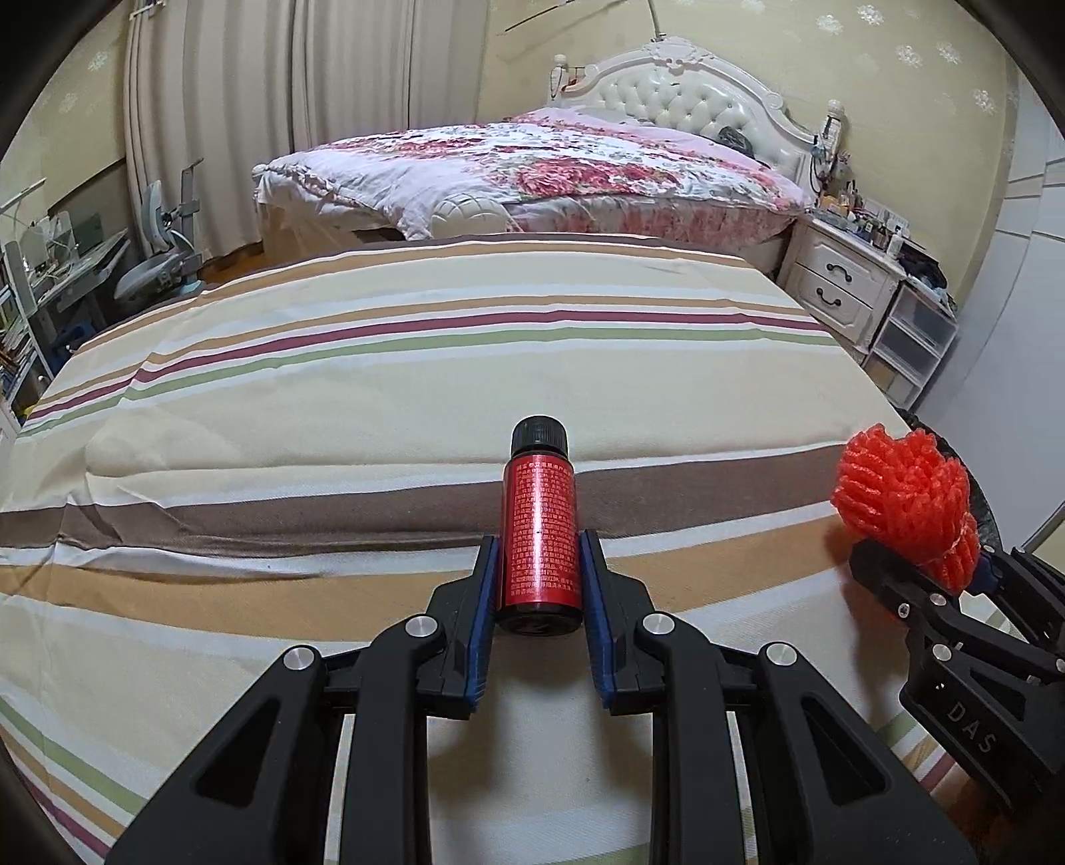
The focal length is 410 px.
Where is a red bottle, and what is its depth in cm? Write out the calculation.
Position in the image: (539, 532)
Edges: (502, 525), (577, 525)
Apparent size = 577 - 502 = 75 px
Real size: about 2.1 cm
Depth = focal length * real size / apparent size = 410 * 2.1 / 75 = 11.5 cm
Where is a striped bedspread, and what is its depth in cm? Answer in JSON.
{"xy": [399, 372], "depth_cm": 19.5}
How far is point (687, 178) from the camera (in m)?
0.77
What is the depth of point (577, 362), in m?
0.21
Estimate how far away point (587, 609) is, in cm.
9.0
